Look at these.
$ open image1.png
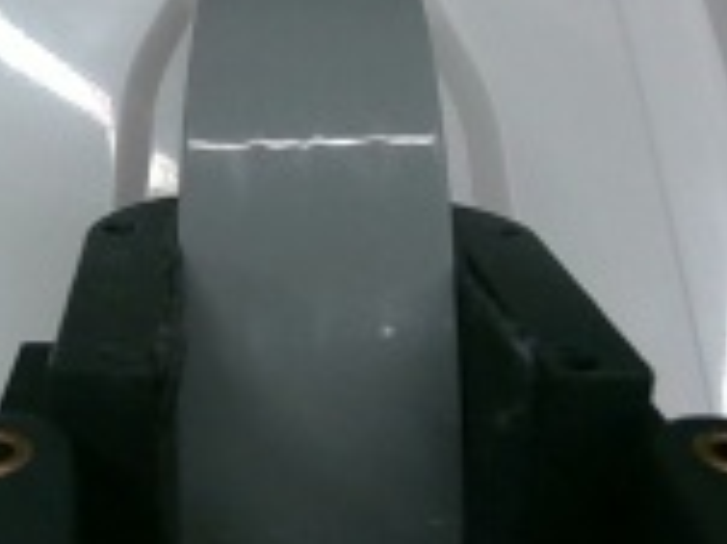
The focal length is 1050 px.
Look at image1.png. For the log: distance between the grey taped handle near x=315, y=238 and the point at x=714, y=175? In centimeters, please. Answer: The Euclidean distance from the grey taped handle near x=315, y=238 to the point at x=714, y=175 measures 13.3 centimeters.
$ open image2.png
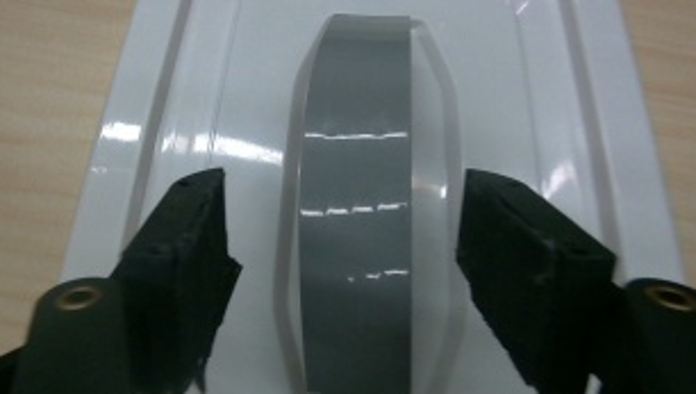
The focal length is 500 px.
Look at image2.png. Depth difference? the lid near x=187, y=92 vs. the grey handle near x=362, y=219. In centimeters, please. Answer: From the viewpoint, the lid near x=187, y=92 is farther than the grey handle near x=362, y=219 by approximately 5.8 centimeters.
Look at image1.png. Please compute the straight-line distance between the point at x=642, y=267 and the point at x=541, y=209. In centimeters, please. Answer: In the real scene, the point at x=642, y=267 and the point at x=541, y=209 are separated by 2.0 centimeters, point to point.
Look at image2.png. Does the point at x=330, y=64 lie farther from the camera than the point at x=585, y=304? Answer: Yes
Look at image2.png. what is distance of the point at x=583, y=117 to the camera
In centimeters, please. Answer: The camera is separated from the point at x=583, y=117 by 17.5 centimeters.
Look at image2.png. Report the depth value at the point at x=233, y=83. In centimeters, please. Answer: The distance between the lens and the point at x=233, y=83 is 17.0 centimeters.
